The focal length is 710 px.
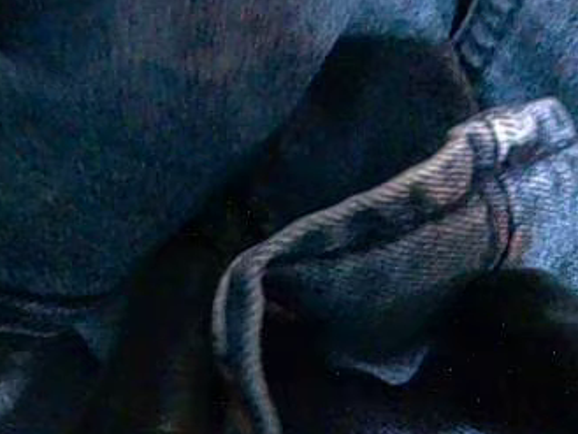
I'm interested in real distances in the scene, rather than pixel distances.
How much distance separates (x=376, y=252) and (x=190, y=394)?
3.1 cm

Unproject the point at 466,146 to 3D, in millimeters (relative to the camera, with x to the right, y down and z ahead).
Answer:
(22, -9, 88)

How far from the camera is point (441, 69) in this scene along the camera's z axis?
0.338 ft

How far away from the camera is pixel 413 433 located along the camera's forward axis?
0.093 metres

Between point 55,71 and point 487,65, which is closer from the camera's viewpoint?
point 55,71

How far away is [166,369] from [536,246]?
5.4 centimetres

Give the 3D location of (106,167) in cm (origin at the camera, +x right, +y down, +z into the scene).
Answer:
(-2.1, -0.6, 8.4)

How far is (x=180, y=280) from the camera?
83 mm

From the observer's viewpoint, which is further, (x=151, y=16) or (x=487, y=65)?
(x=487, y=65)

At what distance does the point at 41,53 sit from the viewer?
8.3cm

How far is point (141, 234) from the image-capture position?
8.9 centimetres

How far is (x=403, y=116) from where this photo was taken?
0.100 m

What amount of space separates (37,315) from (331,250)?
3.8cm

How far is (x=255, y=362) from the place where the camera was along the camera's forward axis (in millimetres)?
76

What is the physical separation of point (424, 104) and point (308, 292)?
0.034 m

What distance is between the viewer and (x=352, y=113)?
101mm

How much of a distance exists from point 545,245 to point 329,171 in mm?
31

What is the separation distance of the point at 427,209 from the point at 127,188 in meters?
0.036

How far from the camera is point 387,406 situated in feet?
0.307

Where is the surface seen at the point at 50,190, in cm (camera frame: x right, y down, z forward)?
(-2.8, -0.3, 8.3)
